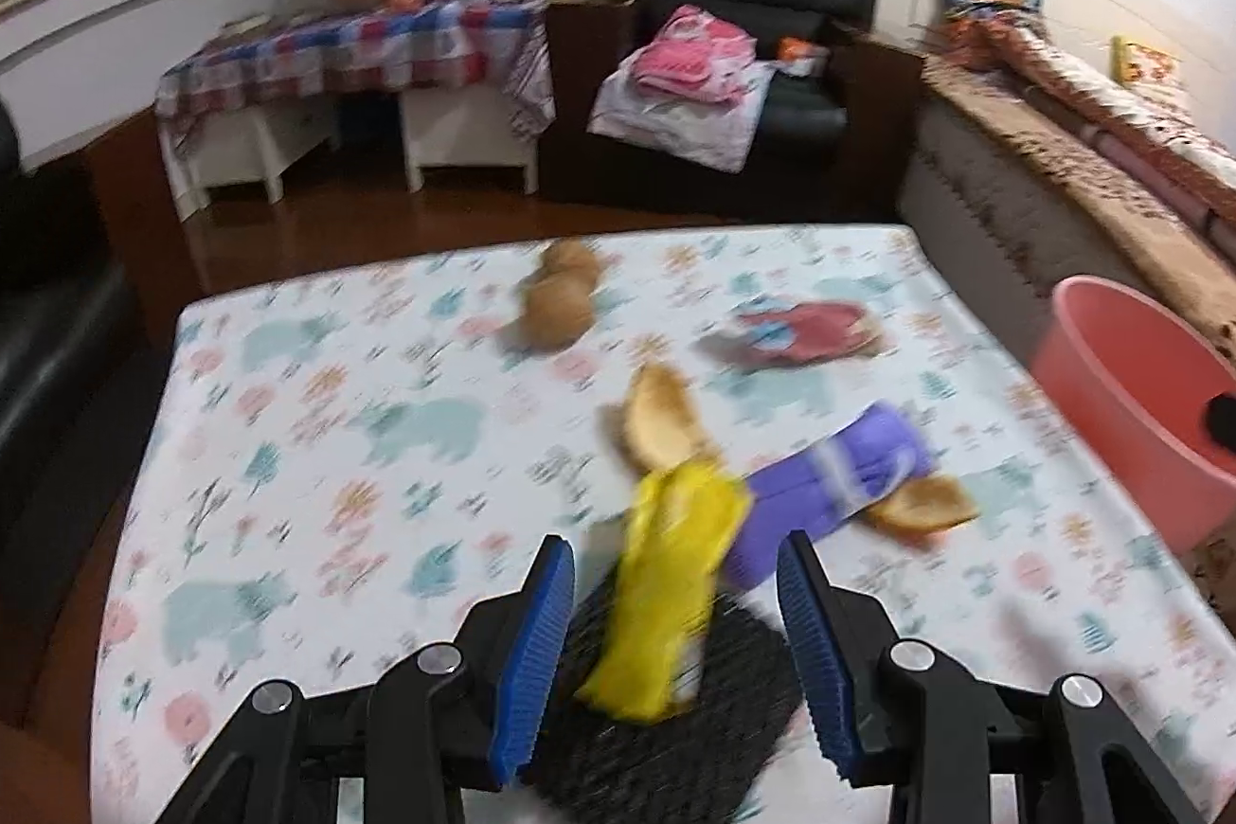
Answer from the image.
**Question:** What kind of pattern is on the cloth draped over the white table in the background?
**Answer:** It has a checked pattern in red, blue and white.

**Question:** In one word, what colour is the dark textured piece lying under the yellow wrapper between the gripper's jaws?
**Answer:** Black

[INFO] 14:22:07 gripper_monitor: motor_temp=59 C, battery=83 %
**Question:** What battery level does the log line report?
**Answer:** The log line reports a battery level of 83 %.

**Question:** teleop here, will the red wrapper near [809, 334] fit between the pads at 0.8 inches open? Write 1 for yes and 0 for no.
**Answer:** 0

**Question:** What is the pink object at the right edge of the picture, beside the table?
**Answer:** A plastic bucket or bin

